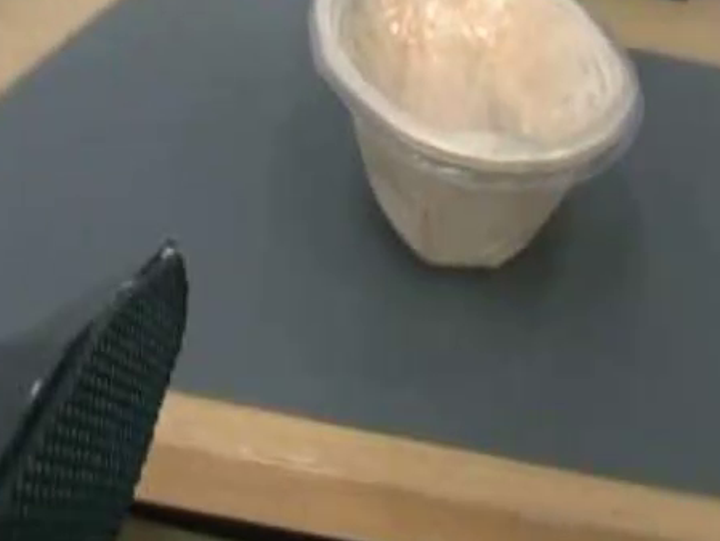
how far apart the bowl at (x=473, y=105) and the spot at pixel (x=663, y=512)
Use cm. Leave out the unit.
20.2
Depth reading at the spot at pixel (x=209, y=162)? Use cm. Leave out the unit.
36.2
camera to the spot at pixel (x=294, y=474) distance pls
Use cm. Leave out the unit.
23.1
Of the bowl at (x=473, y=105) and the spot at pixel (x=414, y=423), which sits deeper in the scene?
bowl at (x=473, y=105)
